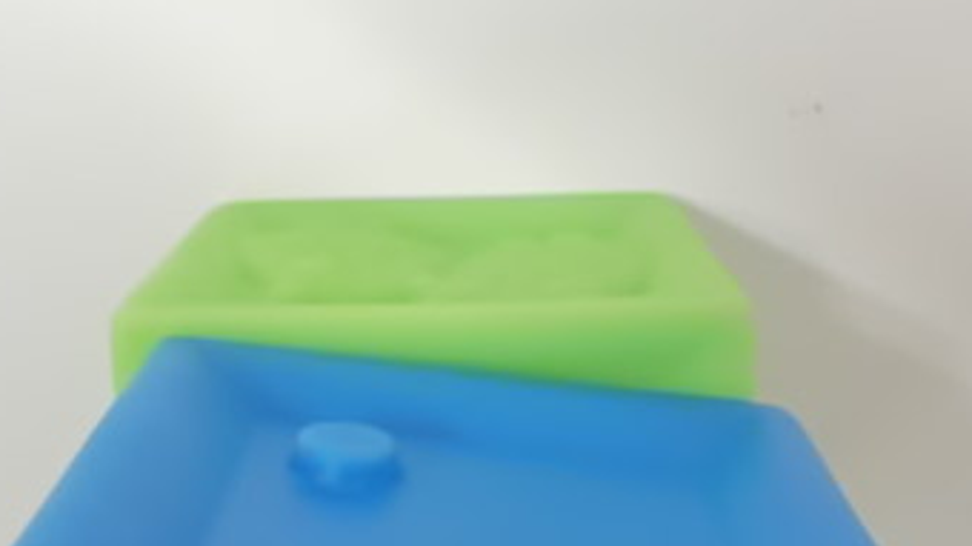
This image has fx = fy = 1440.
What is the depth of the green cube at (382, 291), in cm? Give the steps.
Actual span ≈ 5.3 cm
Opposite edges: (139, 288), (742, 296)
Span in the image = √((742 − 139)² + (296 − 288)²) = 603 px
Distance = focal length × actual span ÷ span in the image = 1440 × 5.3 ÷ 603 = 12.7 cm
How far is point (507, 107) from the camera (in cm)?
16.5
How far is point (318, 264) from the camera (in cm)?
13.9
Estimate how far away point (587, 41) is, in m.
0.16
